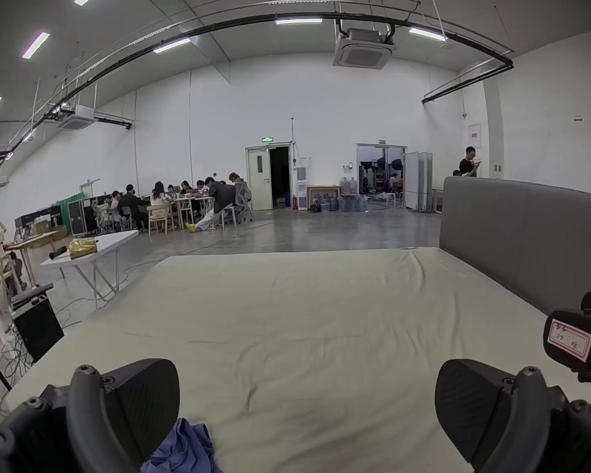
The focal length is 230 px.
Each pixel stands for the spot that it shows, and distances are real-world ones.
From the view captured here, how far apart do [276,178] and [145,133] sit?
535.7cm

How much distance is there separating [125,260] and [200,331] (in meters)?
3.539

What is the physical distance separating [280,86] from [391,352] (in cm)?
777.1

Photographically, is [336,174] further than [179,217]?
Yes

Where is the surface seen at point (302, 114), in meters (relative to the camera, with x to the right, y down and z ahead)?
(0.179, -3.843, 6.562)

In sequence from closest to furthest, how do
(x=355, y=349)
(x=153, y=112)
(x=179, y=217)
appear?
(x=355, y=349) → (x=179, y=217) → (x=153, y=112)

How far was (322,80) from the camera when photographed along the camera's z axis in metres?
6.233

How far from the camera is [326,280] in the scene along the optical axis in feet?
3.440

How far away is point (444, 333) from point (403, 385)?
27.3cm

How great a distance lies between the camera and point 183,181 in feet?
21.273

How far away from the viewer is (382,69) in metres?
5.981

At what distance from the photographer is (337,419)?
37.3 cm

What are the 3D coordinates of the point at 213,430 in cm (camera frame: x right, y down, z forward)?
(-18.0, 40.6, 34.4)

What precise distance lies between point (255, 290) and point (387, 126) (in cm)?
742.9

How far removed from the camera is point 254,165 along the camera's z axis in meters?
7.089

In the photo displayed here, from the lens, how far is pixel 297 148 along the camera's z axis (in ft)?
22.441

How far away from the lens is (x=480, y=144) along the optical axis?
17.974ft

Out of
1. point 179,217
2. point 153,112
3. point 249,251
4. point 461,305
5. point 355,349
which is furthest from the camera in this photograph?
point 153,112

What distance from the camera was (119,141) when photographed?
6.841 metres

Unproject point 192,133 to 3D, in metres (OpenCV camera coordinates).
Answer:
(-3.491, -3.517, 6.759)

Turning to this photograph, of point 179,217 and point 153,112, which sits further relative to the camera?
point 153,112

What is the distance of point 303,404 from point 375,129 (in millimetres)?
7685
